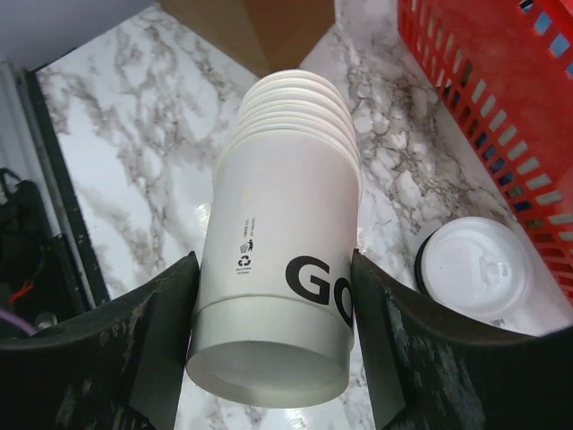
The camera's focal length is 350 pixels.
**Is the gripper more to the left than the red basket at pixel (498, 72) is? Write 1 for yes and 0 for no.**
1

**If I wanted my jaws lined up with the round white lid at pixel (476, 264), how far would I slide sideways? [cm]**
Right 18.0 cm.

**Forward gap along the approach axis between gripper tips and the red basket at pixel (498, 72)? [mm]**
158 mm.

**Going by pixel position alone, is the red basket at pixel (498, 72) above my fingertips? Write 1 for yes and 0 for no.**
1.

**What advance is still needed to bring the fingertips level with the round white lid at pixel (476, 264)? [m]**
0.091 m.

